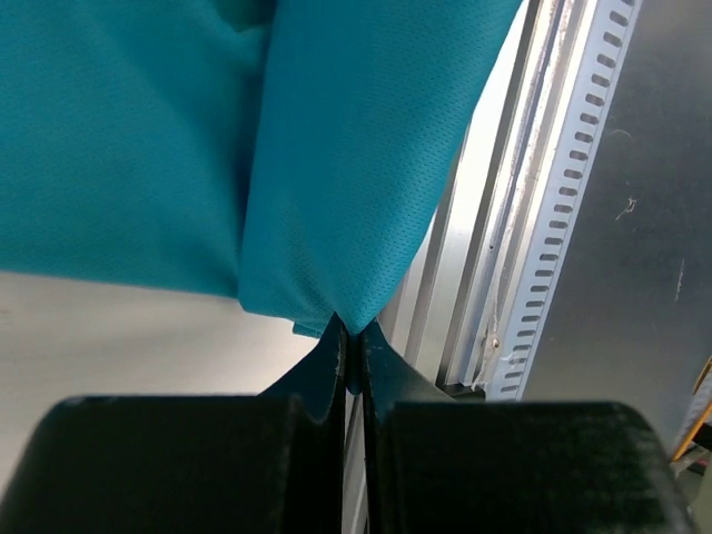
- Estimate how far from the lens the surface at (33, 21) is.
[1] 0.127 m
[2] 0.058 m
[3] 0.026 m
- [1]
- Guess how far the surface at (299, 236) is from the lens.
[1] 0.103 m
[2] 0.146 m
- [2]
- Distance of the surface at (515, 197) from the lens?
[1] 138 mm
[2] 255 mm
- [2]
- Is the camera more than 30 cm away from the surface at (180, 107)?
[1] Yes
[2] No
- [2]
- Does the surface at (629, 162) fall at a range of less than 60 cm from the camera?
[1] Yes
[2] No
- [1]
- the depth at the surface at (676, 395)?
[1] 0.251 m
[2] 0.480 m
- [2]
